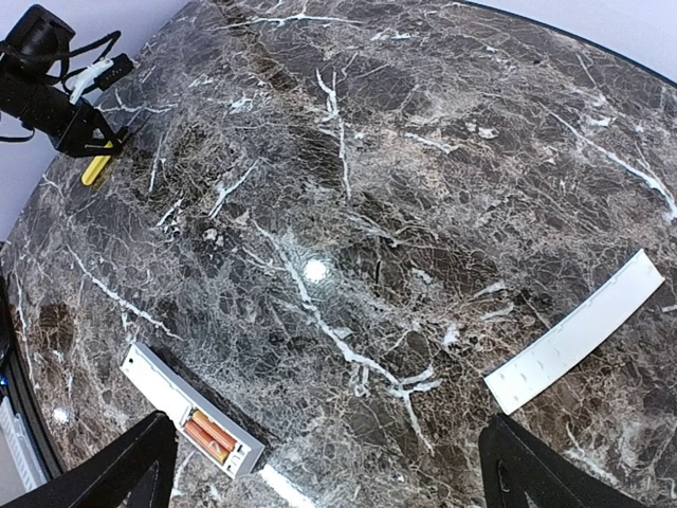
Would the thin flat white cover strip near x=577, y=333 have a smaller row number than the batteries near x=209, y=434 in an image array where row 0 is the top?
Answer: yes
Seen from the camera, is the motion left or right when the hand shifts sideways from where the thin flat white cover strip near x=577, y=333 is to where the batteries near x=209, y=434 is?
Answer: left
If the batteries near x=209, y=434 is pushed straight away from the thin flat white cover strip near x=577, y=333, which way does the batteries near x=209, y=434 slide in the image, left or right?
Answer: left
